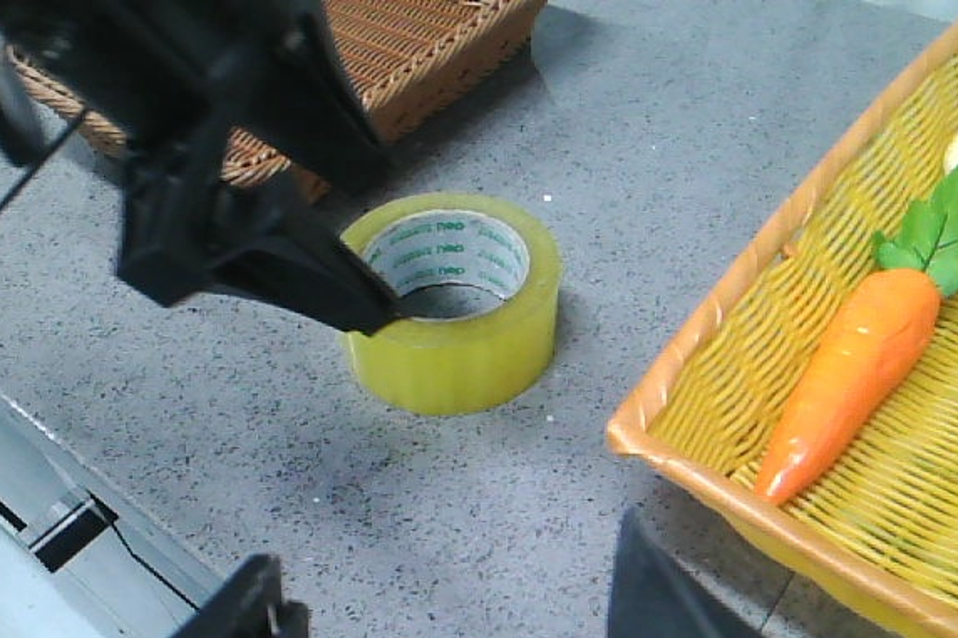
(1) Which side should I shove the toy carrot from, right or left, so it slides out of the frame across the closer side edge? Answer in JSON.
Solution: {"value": "left"}
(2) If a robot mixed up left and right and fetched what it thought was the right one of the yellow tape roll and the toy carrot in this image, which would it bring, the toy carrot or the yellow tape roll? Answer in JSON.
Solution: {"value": "the yellow tape roll"}
